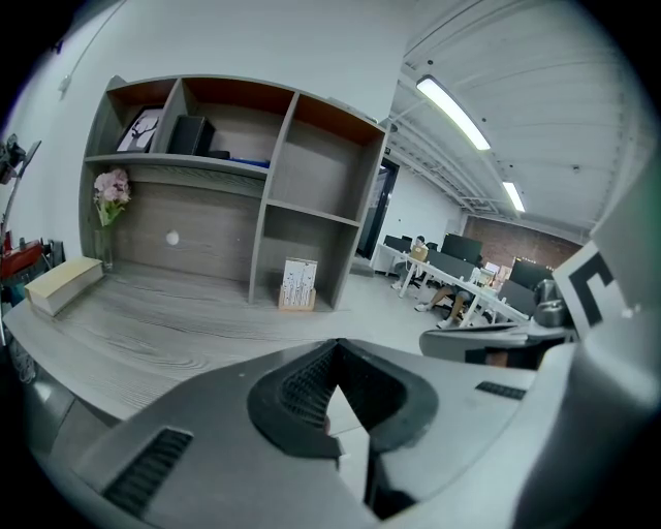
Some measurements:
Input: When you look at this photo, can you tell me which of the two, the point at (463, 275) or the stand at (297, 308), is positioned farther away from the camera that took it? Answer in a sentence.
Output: Comparing the point at (463, 275) with the stand at (297, 308), the object at greater depth is the point at (463, 275).
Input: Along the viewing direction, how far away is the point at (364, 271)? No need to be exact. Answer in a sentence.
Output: From where the picture was taken, the point at (364, 271) is about 3.3 m away.
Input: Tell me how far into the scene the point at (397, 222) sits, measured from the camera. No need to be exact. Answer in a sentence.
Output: From the look of it, the point at (397, 222) is 3.5 m from the camera.
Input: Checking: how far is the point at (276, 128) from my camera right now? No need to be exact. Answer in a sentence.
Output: From the lens, the point at (276, 128) is about 0.4 m away.
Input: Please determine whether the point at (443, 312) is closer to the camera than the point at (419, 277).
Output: yes
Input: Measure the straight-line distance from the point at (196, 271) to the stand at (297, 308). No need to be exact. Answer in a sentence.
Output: A straight line from the point at (196, 271) to the stand at (297, 308) would be 0.4 m long.
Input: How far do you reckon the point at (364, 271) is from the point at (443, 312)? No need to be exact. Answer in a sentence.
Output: The point at (364, 271) and the point at (443, 312) sit about 1.8 m from each other.
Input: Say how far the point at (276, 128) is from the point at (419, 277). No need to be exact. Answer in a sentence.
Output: The vector from the point at (276, 128) to the point at (419, 277) has a length of 3.6 m.
